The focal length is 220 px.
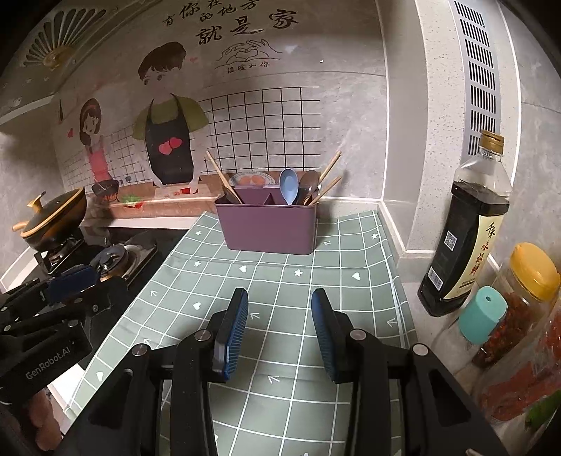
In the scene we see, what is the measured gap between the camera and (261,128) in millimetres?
431

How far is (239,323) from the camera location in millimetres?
93

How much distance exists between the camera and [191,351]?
0.219 feet

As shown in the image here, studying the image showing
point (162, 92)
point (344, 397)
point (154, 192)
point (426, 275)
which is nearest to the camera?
point (344, 397)

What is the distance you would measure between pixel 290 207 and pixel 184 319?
0.819 feet

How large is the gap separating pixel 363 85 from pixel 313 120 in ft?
0.441

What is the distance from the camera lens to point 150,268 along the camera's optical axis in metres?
0.399

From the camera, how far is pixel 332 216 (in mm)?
502

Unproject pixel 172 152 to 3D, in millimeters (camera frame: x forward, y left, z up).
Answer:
(497, 288, 231)

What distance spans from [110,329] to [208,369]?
34.8cm

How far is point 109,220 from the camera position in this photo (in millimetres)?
662

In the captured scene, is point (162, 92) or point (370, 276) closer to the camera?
point (370, 276)

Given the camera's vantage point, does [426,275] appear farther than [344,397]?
Yes

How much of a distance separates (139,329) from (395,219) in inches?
19.45

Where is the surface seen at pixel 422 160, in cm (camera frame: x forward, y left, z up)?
(23.4, -19.5, 10.7)

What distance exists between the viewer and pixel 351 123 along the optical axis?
15.23 inches

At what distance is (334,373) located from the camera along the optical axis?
65 millimetres
